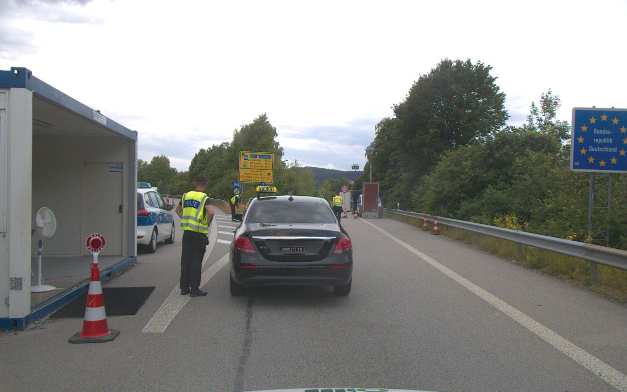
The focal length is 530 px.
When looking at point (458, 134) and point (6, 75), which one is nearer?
point (6, 75)

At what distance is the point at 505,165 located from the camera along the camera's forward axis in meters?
23.8

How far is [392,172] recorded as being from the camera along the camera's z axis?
5904 centimetres

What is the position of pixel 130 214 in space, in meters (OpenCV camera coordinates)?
(-4.14, 0.45, 11.63)

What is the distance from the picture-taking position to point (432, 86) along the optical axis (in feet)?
136

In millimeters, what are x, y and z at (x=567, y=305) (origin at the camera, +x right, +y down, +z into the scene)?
(3581, 1544, 7579)

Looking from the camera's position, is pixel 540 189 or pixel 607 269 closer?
pixel 607 269

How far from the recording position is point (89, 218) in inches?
459

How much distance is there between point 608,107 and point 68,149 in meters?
12.7

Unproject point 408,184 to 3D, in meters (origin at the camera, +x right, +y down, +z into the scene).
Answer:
(7.49, -0.69, 44.00)

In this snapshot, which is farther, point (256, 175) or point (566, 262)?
point (256, 175)

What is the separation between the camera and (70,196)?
11.5 meters

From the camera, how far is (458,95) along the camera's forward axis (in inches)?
1576

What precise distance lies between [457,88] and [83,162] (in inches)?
1324

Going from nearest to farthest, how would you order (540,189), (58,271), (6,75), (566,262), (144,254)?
(6,75), (58,271), (566,262), (144,254), (540,189)

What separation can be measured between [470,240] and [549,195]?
135 inches

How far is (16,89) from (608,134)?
12.6 m

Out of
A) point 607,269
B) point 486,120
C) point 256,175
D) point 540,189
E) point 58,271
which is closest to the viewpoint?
point 58,271

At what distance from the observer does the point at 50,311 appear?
21.2ft

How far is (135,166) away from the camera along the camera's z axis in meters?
11.4

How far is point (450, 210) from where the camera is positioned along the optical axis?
983 inches

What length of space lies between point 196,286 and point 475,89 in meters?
38.7

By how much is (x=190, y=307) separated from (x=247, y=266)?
1.03 meters
